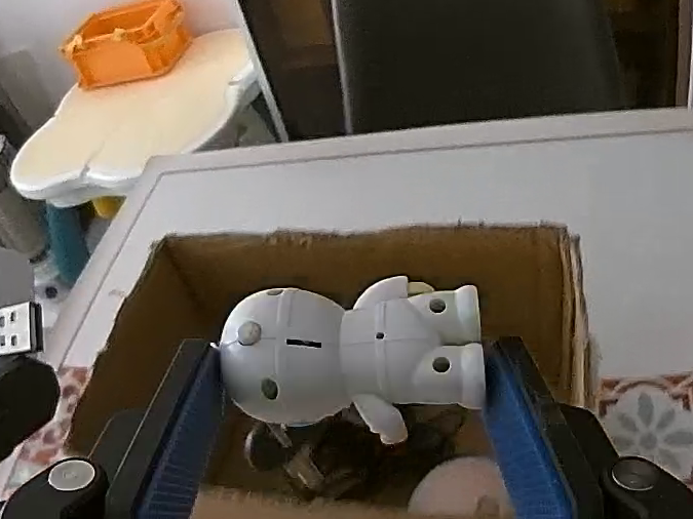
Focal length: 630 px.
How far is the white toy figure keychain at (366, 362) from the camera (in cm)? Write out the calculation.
Physical span ≈ 4.7 cm
Opposite edges: (223, 377), (481, 351)
Span in pixels = sqrt((481 - 223)^2 + (377 - 351)^2) = 259 px
Distance = focal length * physical span / span in pixels = 630 * 4.7 / 259 = 11.4 cm
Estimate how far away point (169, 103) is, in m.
1.382
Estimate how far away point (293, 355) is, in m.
0.109
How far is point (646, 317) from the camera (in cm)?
41.3
